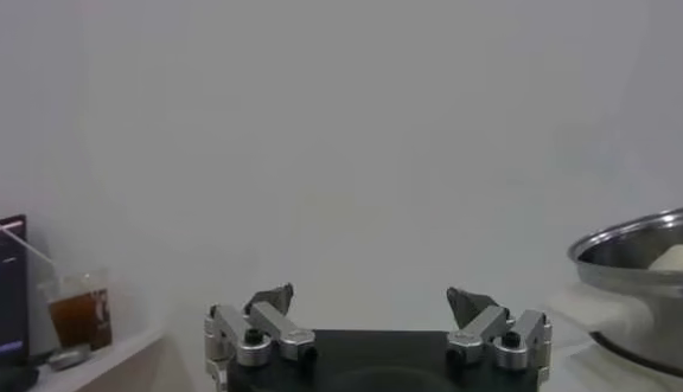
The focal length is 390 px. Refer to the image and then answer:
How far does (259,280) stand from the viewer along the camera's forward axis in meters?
0.70

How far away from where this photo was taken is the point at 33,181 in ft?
2.40

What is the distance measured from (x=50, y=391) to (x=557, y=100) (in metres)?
0.86

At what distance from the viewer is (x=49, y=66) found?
28.70 inches

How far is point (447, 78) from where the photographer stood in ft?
2.22

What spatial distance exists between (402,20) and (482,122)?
0.736 feet

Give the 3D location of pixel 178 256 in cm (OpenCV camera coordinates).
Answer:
(-29.3, 10.9, 71.1)

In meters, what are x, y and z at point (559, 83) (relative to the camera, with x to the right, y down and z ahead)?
(0.380, -0.196, 0.669)

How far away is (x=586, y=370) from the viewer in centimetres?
32.5

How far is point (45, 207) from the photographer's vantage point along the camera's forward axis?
2.395 ft

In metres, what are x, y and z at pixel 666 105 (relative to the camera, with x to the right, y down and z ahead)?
(0.572, -0.158, 0.664)

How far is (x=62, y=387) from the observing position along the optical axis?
50.2 centimetres

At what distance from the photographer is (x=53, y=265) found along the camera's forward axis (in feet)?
2.39

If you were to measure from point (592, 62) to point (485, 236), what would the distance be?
35.8 cm

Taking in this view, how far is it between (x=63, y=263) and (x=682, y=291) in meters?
0.88

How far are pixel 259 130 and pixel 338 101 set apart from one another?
0.489 feet

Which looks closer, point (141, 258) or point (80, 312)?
point (80, 312)

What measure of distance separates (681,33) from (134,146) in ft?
3.26

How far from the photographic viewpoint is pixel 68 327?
638 millimetres

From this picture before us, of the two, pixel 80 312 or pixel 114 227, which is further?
pixel 114 227
